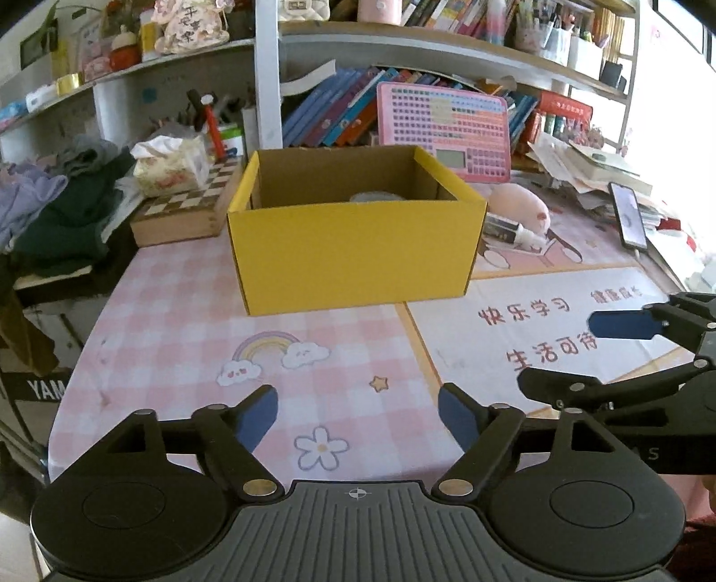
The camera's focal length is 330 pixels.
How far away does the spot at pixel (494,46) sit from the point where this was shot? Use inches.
20.1 inches.

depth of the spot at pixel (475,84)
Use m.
0.640 meters.

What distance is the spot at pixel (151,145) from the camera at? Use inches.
16.7 inches.

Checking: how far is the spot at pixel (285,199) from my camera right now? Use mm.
460 millimeters.

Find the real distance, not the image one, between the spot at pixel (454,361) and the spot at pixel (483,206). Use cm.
14.9 centimeters.

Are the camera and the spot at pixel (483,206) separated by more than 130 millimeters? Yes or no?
Yes.

